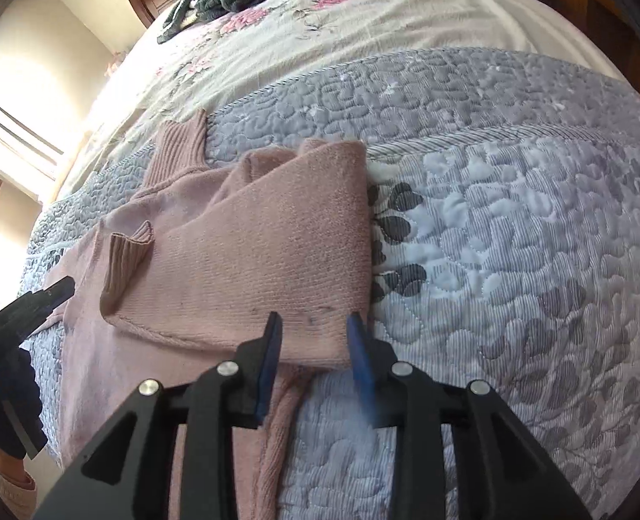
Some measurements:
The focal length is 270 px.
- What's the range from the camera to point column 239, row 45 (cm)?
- 40.5 cm
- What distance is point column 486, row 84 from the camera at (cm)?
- 18.1 cm
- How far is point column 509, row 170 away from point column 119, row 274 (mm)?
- 377 mm
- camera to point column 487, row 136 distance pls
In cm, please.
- 16.4 cm
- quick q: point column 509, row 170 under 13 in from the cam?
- yep
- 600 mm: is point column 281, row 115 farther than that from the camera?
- nope
